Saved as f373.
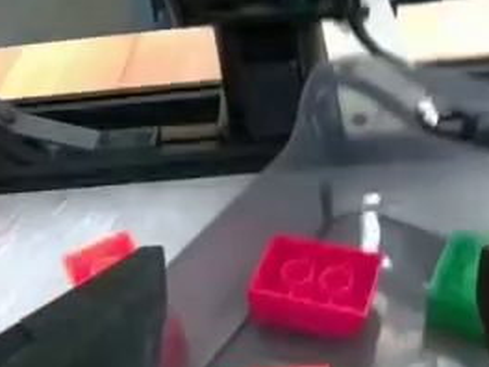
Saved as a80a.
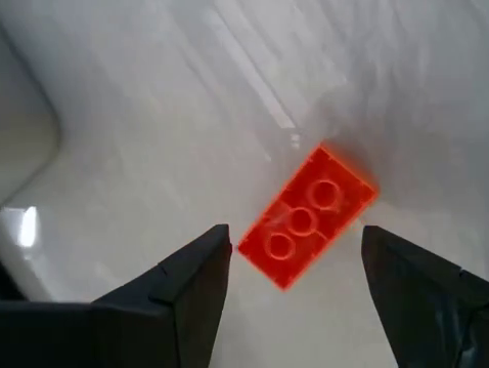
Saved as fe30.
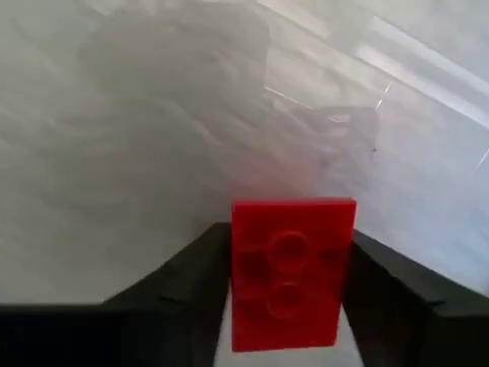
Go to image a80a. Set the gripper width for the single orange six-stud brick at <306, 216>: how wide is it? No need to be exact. I'd estimate 3 centimetres.
